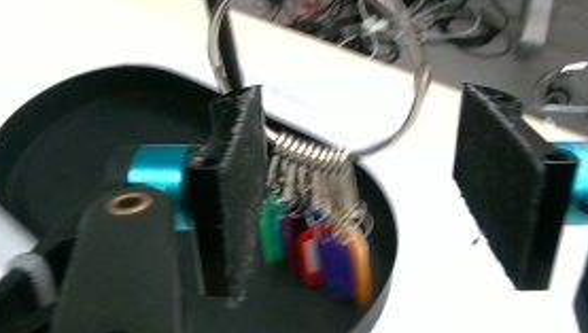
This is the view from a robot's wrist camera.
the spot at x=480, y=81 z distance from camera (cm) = 132.7
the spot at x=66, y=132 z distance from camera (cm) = 36.9
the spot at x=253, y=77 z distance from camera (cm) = 41.0
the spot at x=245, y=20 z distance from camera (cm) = 47.9
